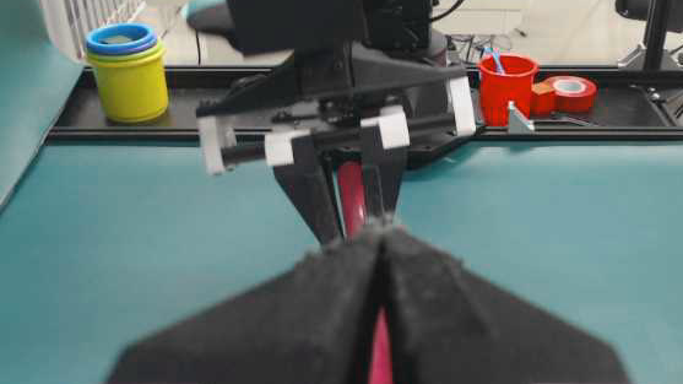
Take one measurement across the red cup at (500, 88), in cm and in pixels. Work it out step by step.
True span ≈ 5.6 cm
Edge pixels: (480, 85), (532, 95)
Span in pixels = √((532 − 480)² + (95 − 85)²) = 53 px
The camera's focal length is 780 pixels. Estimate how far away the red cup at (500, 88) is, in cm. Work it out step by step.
Distance from the camera = focal length × true span ÷ span in pixels = 780 × 5.6 ÷ 53 = 82.4 cm
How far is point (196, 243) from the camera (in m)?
0.651
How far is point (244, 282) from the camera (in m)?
0.608
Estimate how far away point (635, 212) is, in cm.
69.2
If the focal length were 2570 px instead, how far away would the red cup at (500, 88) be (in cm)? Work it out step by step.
Distance from the camera = focal length × true span ÷ span in pixels = 2570 × 5.6 ÷ 53 = 271.5 cm
